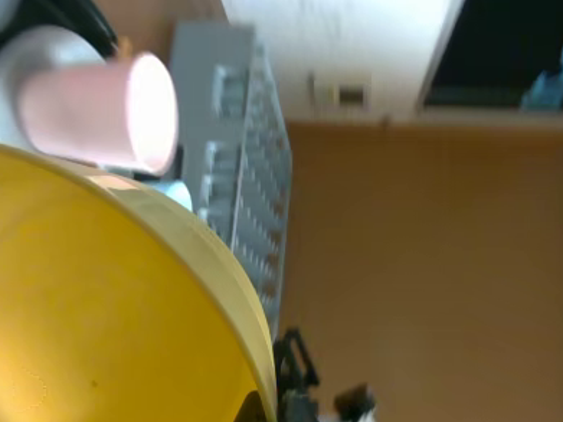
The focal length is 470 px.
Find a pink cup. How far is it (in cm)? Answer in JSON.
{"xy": [98, 110], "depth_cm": 28.6}
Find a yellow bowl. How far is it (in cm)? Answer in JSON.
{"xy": [46, 355], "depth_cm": 14.1}
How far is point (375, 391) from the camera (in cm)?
100.6
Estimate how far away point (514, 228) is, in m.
1.063
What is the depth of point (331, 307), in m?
1.048
